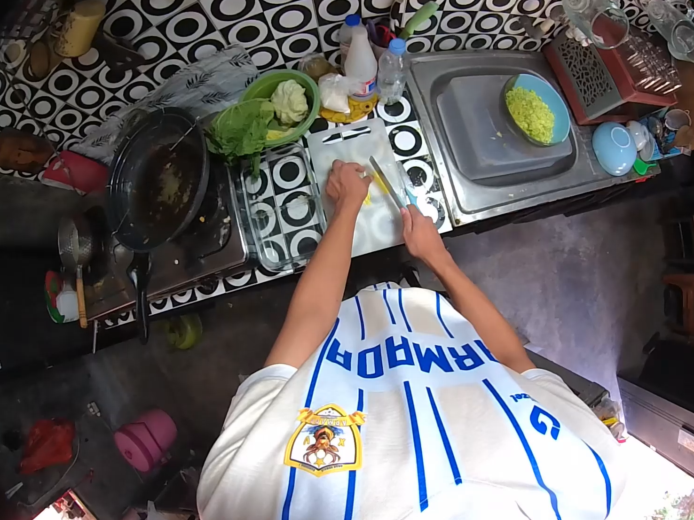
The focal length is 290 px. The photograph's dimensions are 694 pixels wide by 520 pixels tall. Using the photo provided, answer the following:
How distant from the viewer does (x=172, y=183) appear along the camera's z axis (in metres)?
0.564

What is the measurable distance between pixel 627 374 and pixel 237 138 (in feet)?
10.418

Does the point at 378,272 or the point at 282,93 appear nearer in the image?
the point at 282,93

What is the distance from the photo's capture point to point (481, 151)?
2.081 feet

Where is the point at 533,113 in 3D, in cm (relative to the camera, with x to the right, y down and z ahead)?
(44.8, -36.5, 53.3)

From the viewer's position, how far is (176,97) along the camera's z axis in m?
0.563

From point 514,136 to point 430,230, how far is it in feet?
1.277

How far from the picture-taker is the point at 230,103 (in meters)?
0.674

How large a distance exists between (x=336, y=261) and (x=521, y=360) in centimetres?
34.4

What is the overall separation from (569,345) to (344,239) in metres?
1.903

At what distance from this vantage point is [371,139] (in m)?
0.681

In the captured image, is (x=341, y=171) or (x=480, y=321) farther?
(x=341, y=171)

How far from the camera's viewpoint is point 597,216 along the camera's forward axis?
5.106 feet

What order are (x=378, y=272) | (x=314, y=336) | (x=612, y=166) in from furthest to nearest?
(x=378, y=272)
(x=612, y=166)
(x=314, y=336)

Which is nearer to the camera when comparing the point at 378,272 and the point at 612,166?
the point at 612,166

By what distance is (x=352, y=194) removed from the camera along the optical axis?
22.29 inches

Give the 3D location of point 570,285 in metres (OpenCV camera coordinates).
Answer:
(1.445, 0.173, 1.465)

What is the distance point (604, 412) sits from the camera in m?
0.578

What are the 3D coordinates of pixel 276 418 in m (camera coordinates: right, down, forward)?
(-0.068, 0.144, 0.231)

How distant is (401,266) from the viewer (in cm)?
144.1

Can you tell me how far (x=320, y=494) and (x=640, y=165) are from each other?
1282mm

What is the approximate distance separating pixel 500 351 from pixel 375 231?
0.400m

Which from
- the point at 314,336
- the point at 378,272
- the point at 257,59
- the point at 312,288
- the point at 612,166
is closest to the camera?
the point at 314,336
